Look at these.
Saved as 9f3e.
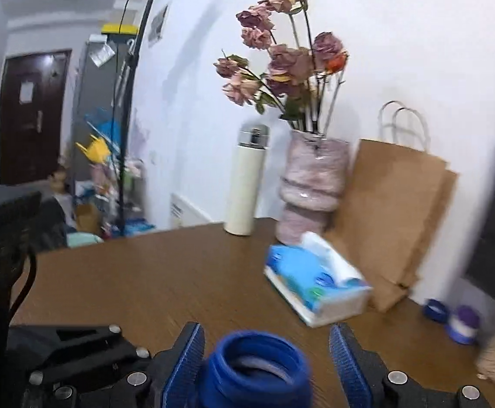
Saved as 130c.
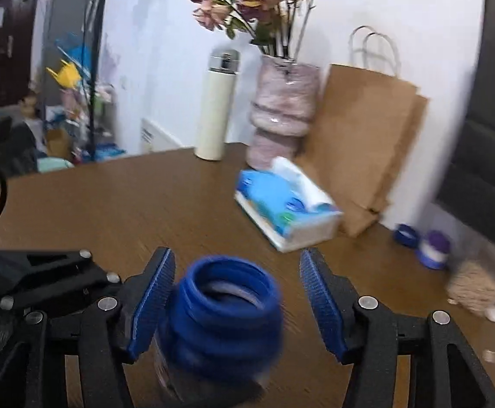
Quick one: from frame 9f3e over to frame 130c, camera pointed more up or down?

down

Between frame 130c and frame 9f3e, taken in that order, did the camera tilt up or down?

up

